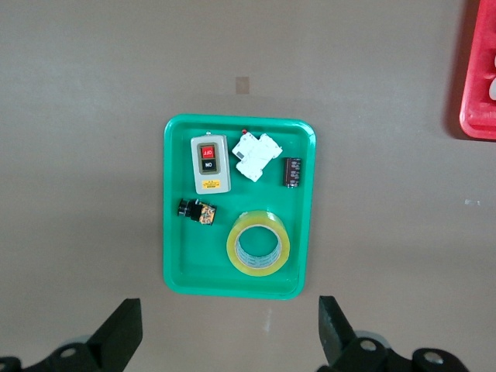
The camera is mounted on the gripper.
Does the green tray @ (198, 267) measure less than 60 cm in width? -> yes
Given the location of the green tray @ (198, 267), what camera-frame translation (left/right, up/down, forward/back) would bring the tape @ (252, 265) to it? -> left: 10.4 cm; down: 1.7 cm; forward: 4.8 cm
